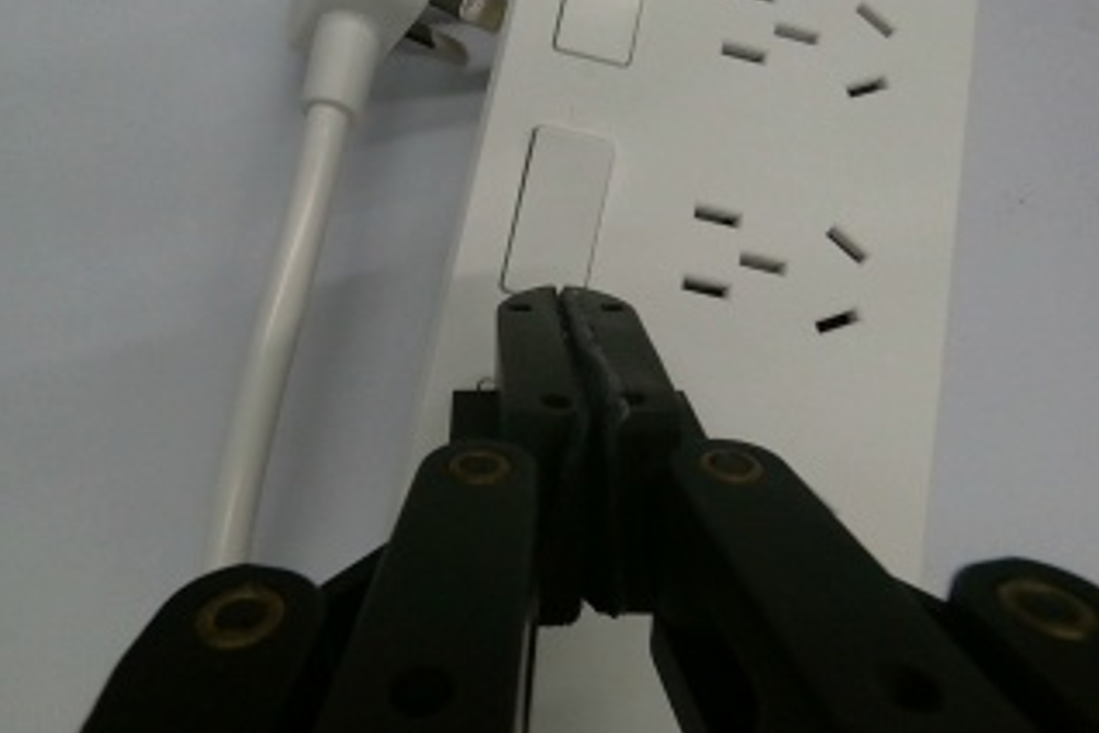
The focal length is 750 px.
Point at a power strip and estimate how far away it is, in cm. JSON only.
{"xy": [720, 174], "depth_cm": 12.9}
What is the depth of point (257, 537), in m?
0.14
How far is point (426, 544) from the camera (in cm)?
6.3
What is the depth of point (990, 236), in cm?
15.9
